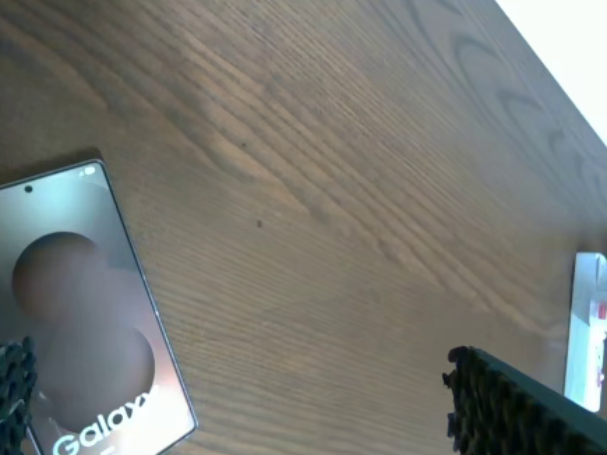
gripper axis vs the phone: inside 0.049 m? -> no
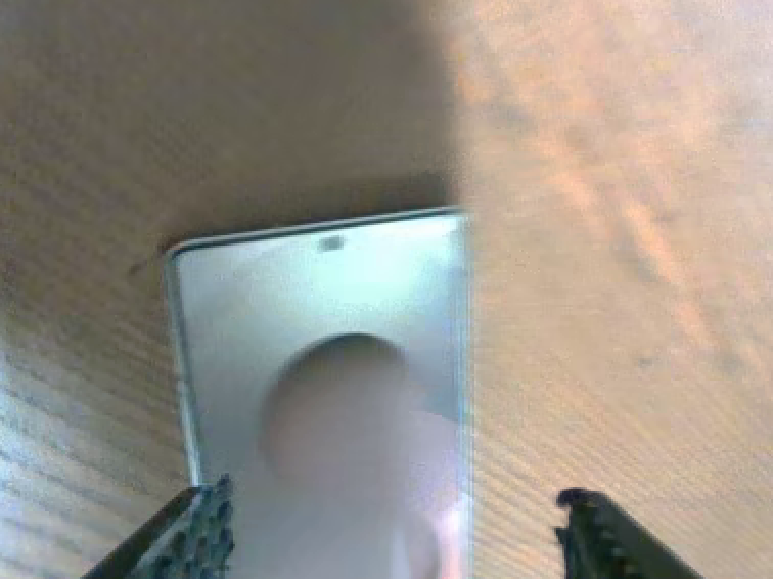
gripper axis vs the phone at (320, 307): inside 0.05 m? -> yes
